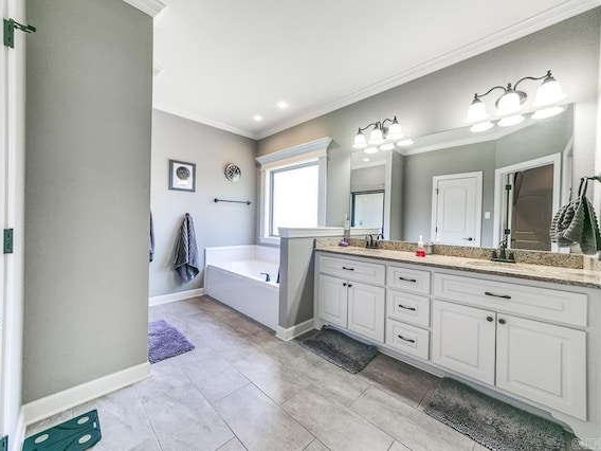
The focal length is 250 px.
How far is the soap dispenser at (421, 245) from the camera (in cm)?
240.6
